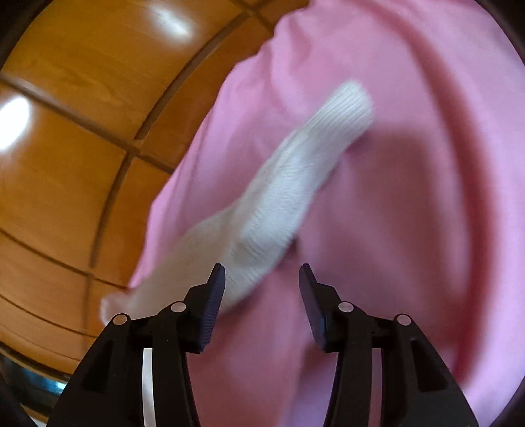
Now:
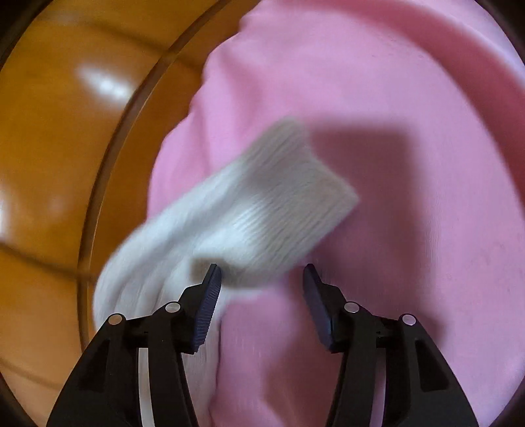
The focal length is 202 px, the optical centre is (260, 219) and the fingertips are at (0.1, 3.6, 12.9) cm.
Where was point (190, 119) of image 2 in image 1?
[259, 56]
